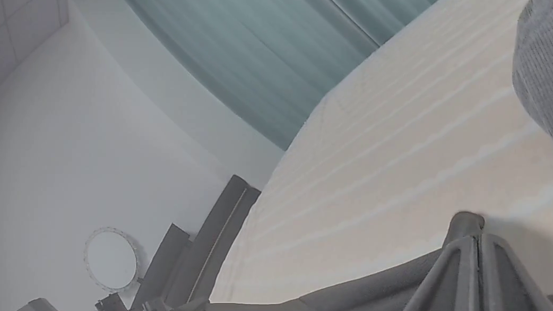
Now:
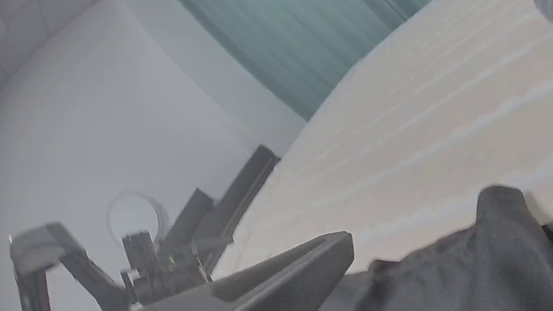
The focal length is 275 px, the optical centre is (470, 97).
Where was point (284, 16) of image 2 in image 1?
[253, 42]
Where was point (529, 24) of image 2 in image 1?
[507, 104]
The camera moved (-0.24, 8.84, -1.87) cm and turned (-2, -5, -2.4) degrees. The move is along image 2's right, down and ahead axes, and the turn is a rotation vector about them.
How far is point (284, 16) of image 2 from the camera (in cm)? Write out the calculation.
Same point in image 1: (253, 42)
Lens distortion: too large to triangulate
Estimated depth ≈ 180.0 cm
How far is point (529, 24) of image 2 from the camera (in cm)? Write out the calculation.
Same point in image 1: (507, 104)
Lens distortion: small
Corrected for the turn = (507, 104) rotated by (2, 5, 2.4) degrees = (532, 97)
Parallax in y = 97 − 24 = 73 px
Pixels from centre = 97 − 97 = 0 px
Depth = (focal length × move down − pixels from centre × move ahead) / parallax = (275 × 8.84 − 0 × (-1.87)) / 73 = (2431 − 0) / 73 = 2431 / 73 = 33.3 cm
